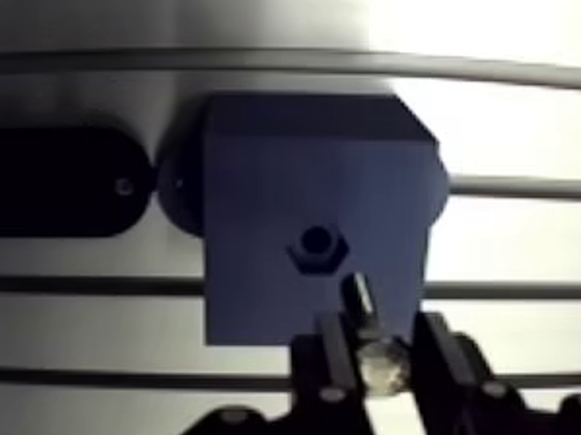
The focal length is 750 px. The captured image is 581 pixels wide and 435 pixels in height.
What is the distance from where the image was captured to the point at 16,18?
0.276 metres

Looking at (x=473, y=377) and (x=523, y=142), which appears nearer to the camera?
(x=473, y=377)

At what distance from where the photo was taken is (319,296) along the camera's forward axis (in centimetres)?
24.9

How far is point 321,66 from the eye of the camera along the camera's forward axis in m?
0.297

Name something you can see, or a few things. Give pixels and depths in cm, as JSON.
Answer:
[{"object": "blue block", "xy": [284, 169], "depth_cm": 23.3}, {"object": "worktop", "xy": [12, 14], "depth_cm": 27.6}]

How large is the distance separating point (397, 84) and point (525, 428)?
0.195 meters

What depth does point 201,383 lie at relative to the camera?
0.346 meters

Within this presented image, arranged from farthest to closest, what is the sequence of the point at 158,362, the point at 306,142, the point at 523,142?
the point at 158,362
the point at 523,142
the point at 306,142

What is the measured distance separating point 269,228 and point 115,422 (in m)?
0.165

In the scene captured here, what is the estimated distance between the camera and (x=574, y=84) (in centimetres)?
30.5

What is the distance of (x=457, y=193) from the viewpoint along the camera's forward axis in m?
0.319

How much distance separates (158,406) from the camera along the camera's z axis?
34.6 cm

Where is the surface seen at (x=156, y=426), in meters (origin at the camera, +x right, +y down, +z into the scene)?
(-0.065, 0.102, 0.350)

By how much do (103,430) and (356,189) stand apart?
0.645ft

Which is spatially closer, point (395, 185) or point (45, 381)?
point (395, 185)

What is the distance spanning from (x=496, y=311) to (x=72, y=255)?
0.193 meters

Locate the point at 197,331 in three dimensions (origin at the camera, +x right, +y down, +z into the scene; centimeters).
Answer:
(-4.2, 5.1, 33.2)

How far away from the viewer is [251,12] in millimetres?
282
